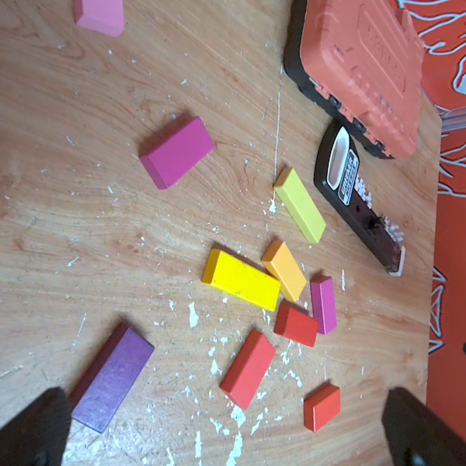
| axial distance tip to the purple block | 8.6 cm |
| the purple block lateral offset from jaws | 7.4 cm to the left |
